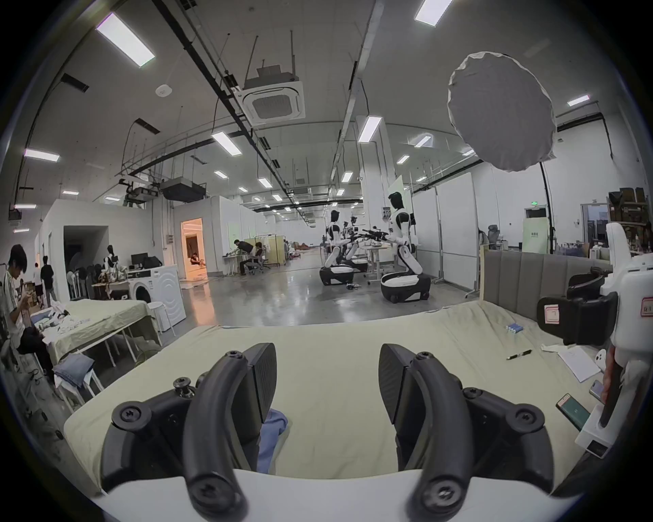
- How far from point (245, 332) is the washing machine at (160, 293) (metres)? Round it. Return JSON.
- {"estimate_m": 1.9}
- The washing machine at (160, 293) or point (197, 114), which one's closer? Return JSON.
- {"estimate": "washing machine at (160, 293)"}
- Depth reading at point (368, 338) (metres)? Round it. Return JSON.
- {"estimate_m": 0.9}
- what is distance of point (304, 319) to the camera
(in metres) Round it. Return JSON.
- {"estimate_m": 2.4}
